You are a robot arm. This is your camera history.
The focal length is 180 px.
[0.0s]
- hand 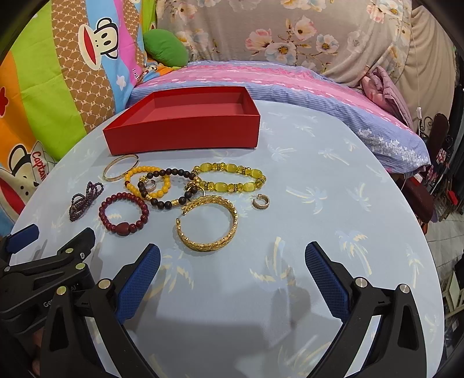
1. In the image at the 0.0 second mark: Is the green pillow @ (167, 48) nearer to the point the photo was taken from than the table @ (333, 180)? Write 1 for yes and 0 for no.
0
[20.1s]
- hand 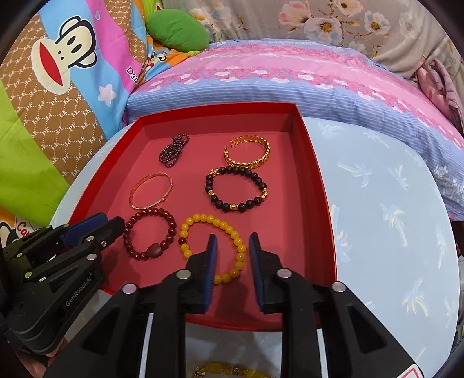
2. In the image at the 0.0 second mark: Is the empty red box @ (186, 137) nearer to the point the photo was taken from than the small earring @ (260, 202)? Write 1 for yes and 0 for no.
0
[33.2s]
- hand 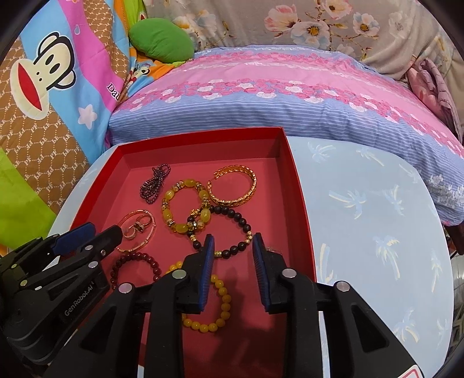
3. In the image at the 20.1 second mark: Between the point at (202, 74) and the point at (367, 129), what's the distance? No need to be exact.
Approximately 39 centimeters
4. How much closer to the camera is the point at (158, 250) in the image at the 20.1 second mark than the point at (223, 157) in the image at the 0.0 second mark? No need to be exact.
9 centimeters
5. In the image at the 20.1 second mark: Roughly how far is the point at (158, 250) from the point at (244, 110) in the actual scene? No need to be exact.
Approximately 20 centimeters
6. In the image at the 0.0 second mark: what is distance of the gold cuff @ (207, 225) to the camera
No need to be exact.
Approximately 16 centimeters
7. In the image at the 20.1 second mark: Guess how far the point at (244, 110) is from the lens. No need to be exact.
Approximately 22 centimeters
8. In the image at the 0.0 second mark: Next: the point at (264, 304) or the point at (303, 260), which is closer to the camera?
The point at (264, 304)
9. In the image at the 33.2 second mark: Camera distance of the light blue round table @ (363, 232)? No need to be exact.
Approximately 15 centimeters
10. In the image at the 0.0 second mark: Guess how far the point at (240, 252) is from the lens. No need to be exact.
Approximately 15 centimeters
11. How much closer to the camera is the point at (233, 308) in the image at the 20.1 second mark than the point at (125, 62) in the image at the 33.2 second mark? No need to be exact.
27 centimeters
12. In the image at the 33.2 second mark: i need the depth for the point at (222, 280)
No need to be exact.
Approximately 15 centimeters
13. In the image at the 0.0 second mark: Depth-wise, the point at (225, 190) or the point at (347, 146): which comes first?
The point at (225, 190)
